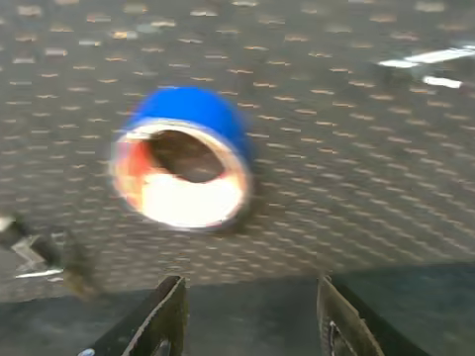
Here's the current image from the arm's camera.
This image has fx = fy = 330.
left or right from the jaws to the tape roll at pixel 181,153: left
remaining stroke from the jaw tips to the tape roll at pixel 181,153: 16.3 centimetres
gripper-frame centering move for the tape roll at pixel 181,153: left by 5.9 centimetres; down by 2.9 centimetres
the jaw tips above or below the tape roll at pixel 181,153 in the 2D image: below
